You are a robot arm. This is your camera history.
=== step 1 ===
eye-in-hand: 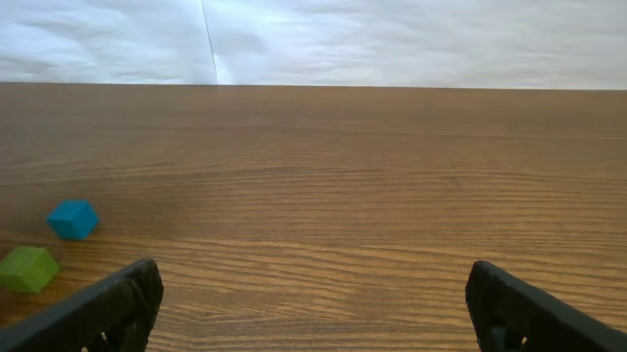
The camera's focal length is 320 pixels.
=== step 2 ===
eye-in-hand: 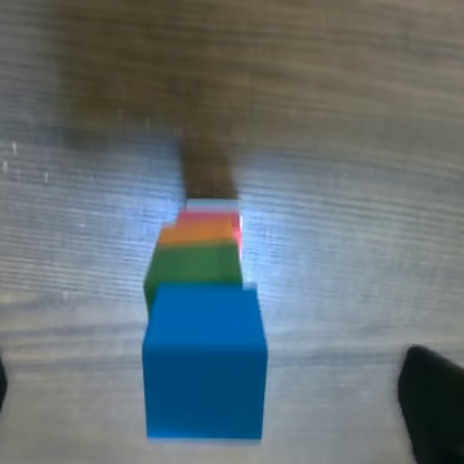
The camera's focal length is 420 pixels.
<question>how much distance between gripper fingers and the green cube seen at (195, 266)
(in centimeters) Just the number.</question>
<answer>4.1</answer>
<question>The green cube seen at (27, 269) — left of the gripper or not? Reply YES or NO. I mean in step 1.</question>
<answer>YES</answer>
